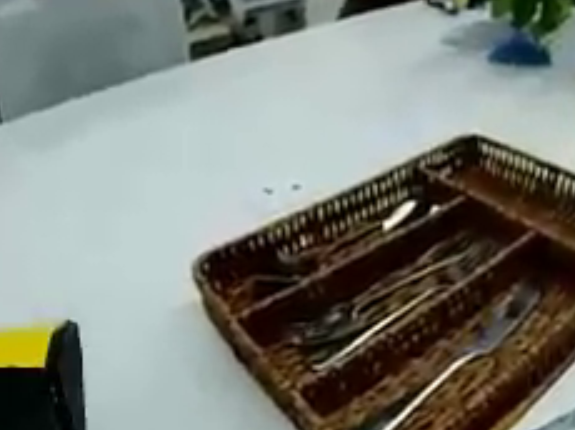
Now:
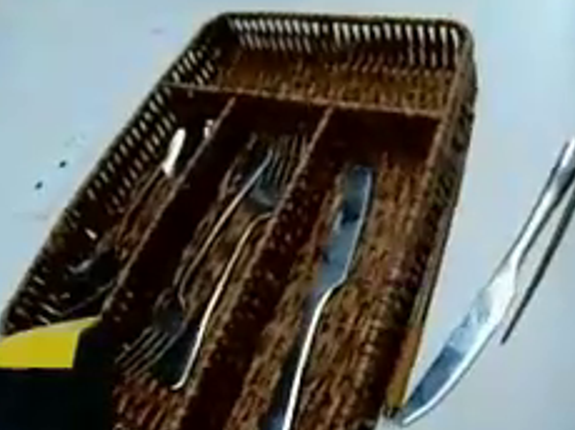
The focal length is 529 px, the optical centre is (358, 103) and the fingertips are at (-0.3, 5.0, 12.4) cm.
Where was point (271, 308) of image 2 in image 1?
[421, 349]
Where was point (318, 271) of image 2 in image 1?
[470, 340]
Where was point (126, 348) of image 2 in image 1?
[289, 327]
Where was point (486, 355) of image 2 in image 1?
out of view
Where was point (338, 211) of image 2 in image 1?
[505, 306]
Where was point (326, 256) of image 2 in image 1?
[482, 331]
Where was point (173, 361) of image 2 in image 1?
[322, 350]
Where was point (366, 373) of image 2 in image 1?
[471, 420]
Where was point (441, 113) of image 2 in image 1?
out of view
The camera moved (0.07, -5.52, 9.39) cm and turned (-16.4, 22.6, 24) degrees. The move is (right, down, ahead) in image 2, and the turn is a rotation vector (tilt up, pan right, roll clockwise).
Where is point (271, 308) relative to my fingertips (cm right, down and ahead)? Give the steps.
In image 1: (421, 349)
Lens distortion: significant, but it mostly cancels in the depth
Without the rotation = (421, 349) rotated by (16.4, -22.6, -24) degrees = (275, 185)
Shift in y = 185 - 308 = -123 px
Pixels from centre = 185 - 103 = 82 px
Depth = (focal length * move down - pixels from centre * move ahead) / shift = (529 * (-5.52) - 82 * 9.39) / (-123) = (-2920.08 - 769.98) / (-123) = -3690.06 / (-123) = 30.0 cm
Right of the camera: about -5.3 cm
Down from the camera: about 12.4 cm
From the fingertips = (right, down, depth) - fingertips = (-5.3, 12.4, 30.0) - (-0.3, 5.0, 12.4) = (-5.0, 7.4, 17.6) cm
Between the fingers? no
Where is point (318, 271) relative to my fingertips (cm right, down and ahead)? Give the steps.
In image 1: (470, 340)
Lens distortion: too large to triangulate
Depth by eye: about 32.5 cm
Right of the camera: about -2.6 cm
Down from the camera: about 10.7 cm
From the fingertips = (right, down, depth) - fingertips = (-2.6, 10.7, 32.5) - (-0.3, 5.0, 12.4) = (-2.3, 5.7, 20.1) cm
Between the fingers? no
